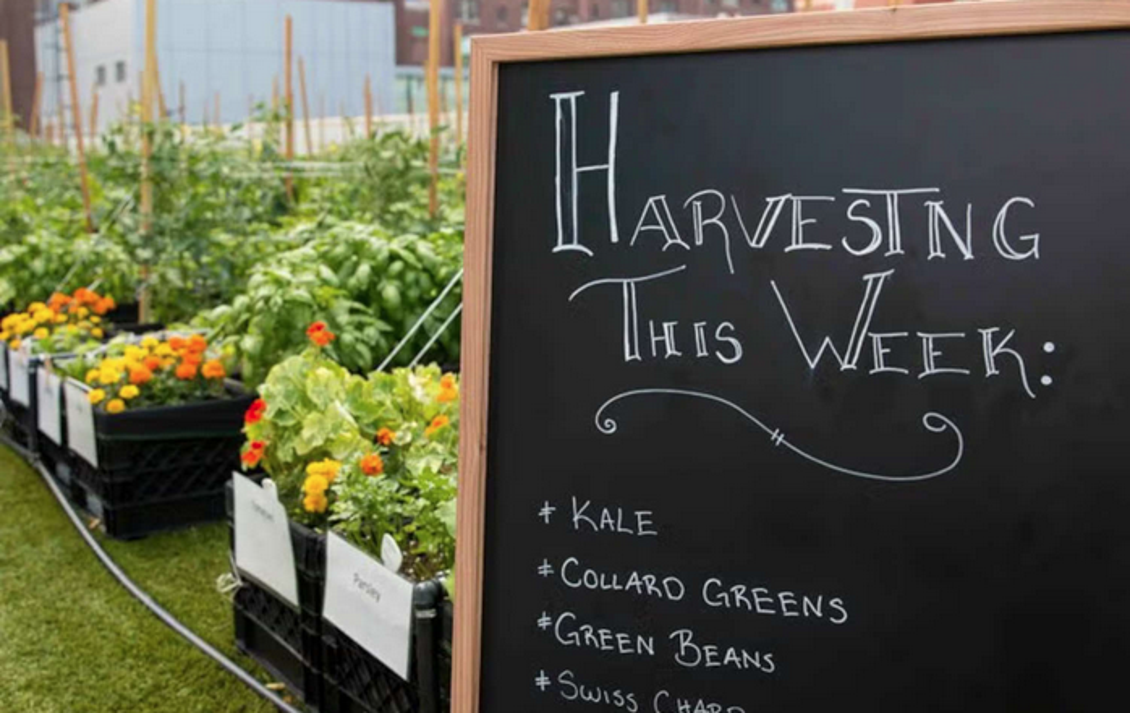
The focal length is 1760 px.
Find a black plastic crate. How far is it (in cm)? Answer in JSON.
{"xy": [162, 465], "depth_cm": 292.0}
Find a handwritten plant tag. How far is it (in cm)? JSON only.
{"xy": [368, 603], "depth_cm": 209.6}
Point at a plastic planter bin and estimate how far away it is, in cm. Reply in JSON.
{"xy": [282, 621], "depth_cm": 235.4}
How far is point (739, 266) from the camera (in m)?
1.685
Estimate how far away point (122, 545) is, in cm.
287.0
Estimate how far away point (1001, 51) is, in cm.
162.0
